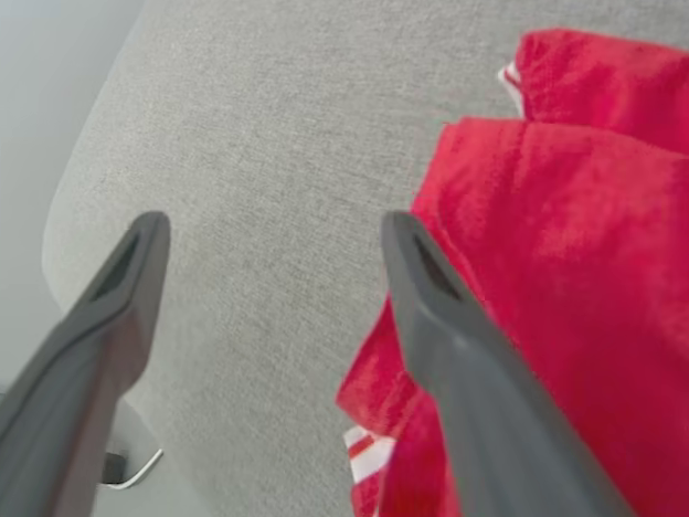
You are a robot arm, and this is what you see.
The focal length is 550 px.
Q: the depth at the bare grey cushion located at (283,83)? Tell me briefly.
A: About 286 mm from the camera.
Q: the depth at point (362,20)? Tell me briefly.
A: About 260 mm from the camera.
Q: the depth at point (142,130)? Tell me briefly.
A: About 396 mm from the camera.
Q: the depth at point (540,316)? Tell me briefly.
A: About 143 mm from the camera.
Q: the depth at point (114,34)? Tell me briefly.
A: About 906 mm from the camera.
